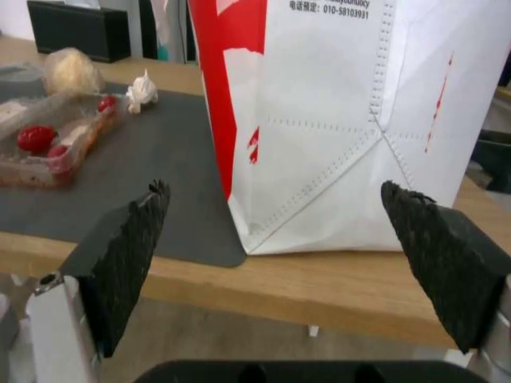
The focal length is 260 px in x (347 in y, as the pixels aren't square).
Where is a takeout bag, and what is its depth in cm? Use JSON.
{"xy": [346, 122], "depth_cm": 20.3}
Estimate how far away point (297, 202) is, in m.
0.221
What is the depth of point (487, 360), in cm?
7.6
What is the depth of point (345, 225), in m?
0.229
